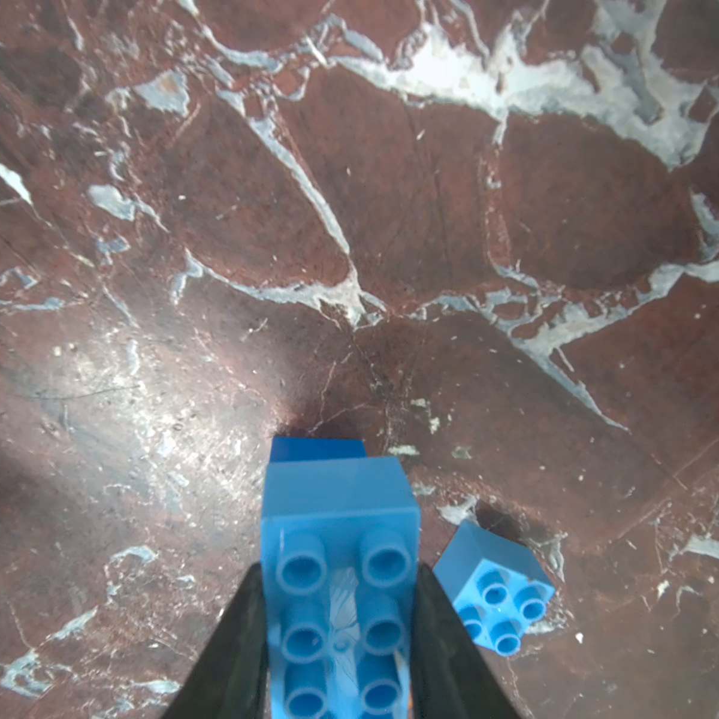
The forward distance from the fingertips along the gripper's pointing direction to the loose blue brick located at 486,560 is 3.3cm.
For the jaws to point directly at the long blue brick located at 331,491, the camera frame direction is up.
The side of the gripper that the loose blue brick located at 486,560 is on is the right.
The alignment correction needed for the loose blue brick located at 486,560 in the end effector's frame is 5.1cm to the right and 3.5cm down.
